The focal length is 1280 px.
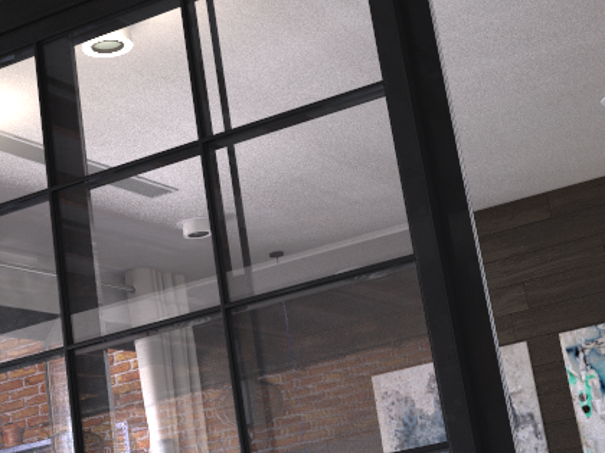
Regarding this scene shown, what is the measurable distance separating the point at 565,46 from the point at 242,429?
2.64 m

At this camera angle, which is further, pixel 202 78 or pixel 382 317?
pixel 202 78

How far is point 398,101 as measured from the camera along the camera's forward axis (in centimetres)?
262

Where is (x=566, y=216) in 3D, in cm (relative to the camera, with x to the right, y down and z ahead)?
(142, -5, 679)

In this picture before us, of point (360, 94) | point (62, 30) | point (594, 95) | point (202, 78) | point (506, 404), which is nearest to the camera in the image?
point (506, 404)

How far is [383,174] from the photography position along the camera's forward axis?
2621 millimetres

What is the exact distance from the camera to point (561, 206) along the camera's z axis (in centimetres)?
681

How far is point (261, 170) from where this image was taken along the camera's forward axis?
9.05 feet

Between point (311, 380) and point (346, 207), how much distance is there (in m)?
0.36

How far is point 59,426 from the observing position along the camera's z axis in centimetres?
290

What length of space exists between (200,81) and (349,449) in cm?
89

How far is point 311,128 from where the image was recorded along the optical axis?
2719 millimetres

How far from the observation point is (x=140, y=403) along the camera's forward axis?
2.81 meters

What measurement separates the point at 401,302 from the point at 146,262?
627 millimetres

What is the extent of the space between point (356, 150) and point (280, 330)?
408mm

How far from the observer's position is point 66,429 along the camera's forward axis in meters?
2.89

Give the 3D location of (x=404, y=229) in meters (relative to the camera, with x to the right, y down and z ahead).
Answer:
(0.21, 0.01, 2.58)

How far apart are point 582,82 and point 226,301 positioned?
2909 millimetres

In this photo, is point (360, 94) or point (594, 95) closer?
point (360, 94)

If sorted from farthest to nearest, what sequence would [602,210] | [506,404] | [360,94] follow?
1. [602,210]
2. [360,94]
3. [506,404]

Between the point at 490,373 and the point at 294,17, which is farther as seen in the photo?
the point at 294,17

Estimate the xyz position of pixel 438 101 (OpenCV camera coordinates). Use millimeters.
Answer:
(282, -259, 2626)

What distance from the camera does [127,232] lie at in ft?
9.51
